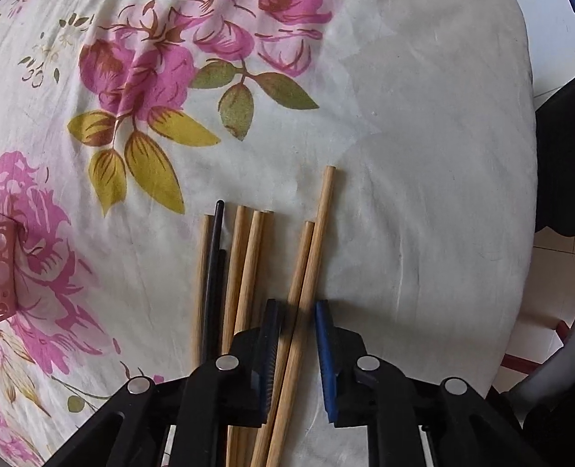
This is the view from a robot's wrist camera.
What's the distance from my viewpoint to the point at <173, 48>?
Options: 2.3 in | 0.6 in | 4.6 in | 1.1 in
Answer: 4.6 in
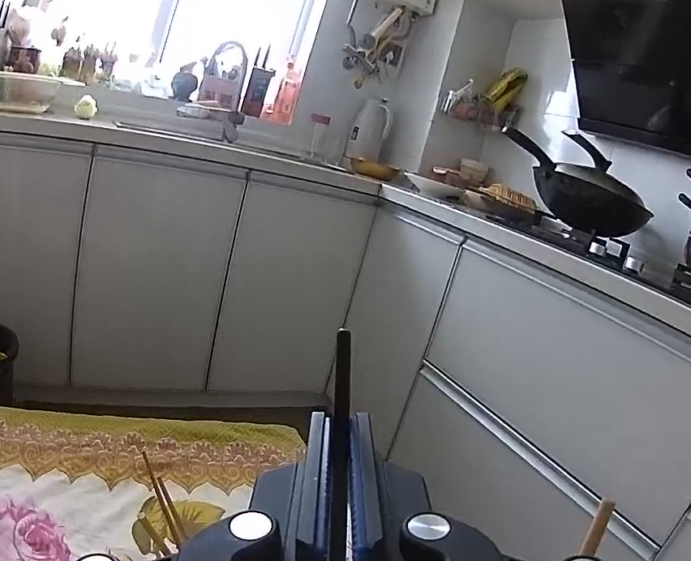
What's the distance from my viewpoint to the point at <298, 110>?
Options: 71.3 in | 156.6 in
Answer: 71.3 in
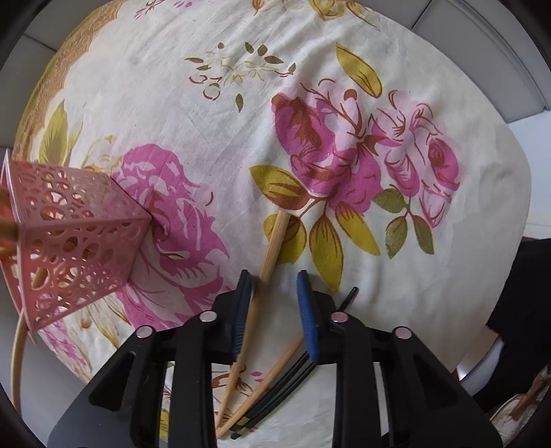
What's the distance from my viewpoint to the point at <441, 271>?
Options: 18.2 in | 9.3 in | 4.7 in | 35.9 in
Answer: 4.7 in
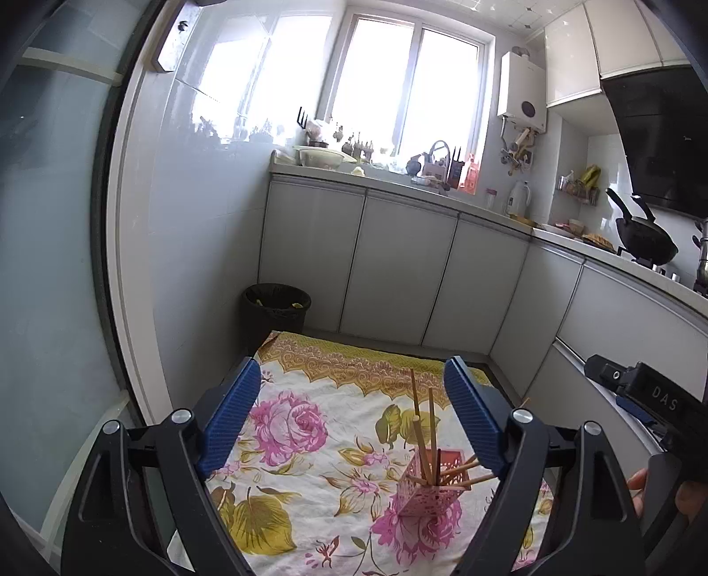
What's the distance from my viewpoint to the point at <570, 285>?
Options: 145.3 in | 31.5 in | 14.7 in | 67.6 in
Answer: 31.5 in
